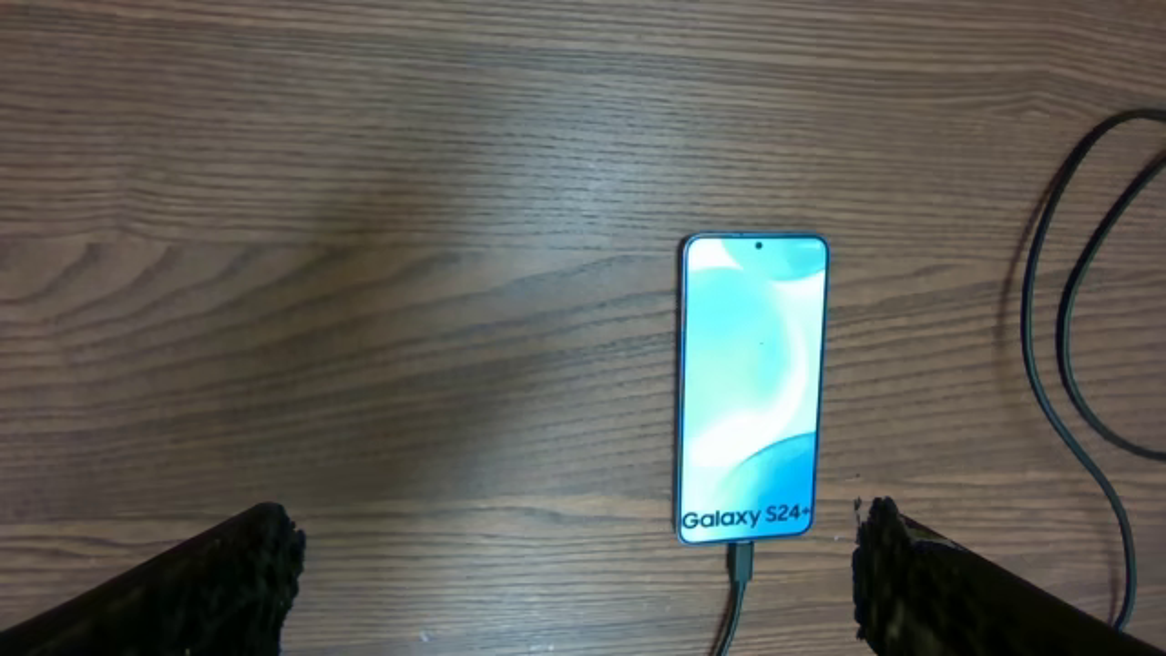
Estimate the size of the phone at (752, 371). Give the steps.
Actual size ≈ 15.7 cm
Edges: (749, 539), (755, 233)
Size in the image = sqrt((755 - 749)^2 + (539 - 233)^2) = 306 px
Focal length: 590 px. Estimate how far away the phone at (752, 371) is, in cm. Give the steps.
Depth = focal length * actual size / size in the image = 590 * 15.7 / 306 = 30.3 cm
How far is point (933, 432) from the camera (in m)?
0.33
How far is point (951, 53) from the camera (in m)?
0.30
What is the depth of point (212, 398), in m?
0.26
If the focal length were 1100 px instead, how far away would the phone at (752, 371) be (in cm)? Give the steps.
Depth = focal length * actual size / size in the image = 1100 * 15.7 / 306 = 56.4 cm
